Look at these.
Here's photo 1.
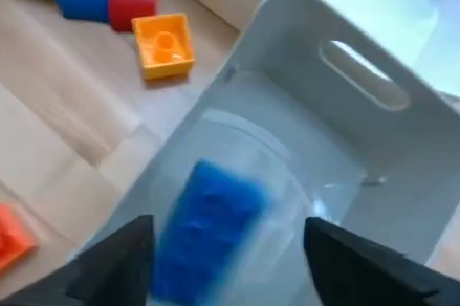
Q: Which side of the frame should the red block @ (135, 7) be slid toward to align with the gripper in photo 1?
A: Right.
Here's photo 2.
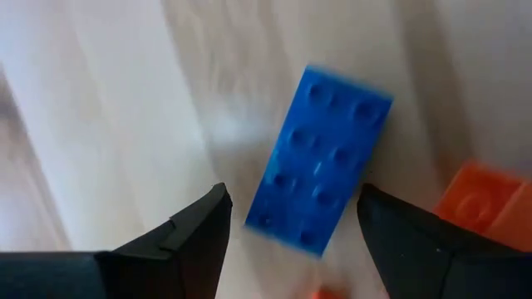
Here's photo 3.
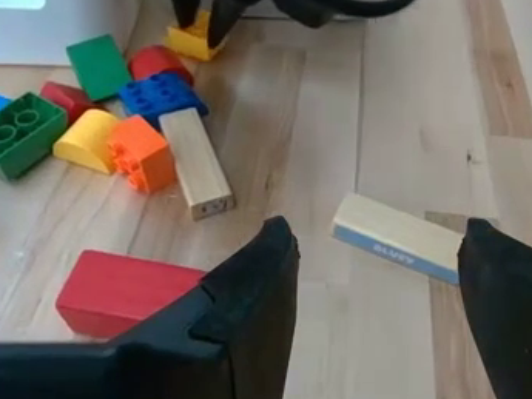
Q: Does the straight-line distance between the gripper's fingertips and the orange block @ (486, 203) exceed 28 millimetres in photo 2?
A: Yes.
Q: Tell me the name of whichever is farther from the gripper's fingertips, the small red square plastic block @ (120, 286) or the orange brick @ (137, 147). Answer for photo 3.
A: The orange brick.
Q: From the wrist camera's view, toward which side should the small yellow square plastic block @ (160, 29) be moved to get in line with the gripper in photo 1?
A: Right.
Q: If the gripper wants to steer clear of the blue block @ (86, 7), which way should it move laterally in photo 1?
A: Right.
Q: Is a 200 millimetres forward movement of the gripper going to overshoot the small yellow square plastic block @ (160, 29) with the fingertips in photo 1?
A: Yes.
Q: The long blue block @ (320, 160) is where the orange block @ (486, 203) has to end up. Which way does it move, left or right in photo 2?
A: Left.
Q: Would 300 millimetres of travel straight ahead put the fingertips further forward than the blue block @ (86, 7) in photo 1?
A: Yes.
